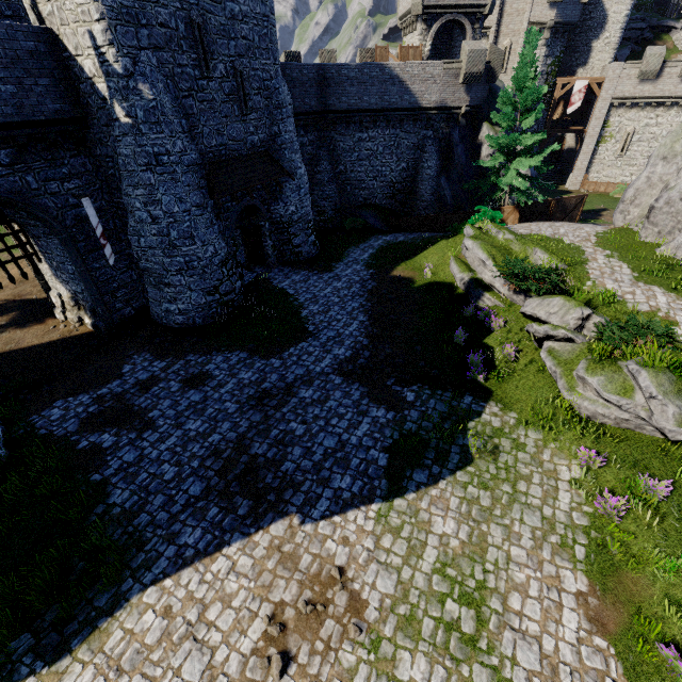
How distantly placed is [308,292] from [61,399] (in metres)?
11.7

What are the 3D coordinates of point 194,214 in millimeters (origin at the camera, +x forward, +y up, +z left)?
(14484, 5364, 6224)

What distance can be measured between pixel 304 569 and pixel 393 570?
6.50 feet

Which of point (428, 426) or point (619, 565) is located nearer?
point (619, 565)

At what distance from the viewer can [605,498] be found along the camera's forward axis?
830 cm

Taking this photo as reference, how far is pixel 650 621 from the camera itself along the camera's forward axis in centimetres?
662

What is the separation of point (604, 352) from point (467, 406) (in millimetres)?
4369

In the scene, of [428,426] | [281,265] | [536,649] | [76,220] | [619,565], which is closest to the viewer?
[536,649]

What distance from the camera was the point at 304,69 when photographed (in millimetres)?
21766

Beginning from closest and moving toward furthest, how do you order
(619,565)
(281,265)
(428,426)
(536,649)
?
(536,649) → (619,565) → (428,426) → (281,265)

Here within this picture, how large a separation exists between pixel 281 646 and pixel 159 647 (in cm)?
237

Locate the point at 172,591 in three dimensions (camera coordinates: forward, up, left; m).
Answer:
(7.34, -5.40, 3.63)

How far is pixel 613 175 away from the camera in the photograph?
35594 millimetres

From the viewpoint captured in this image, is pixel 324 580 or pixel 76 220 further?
pixel 76 220

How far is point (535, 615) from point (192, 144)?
18.7 meters

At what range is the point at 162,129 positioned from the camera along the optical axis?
42.0 feet

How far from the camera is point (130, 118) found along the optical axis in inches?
485

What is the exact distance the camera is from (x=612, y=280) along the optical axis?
45.6 ft

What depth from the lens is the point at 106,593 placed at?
7.55 m

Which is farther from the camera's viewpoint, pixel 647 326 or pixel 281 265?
pixel 281 265

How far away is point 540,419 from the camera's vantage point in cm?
1054

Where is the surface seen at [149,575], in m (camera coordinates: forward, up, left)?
(7.68, -5.29, 4.31)

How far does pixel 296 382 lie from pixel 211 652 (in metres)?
7.90
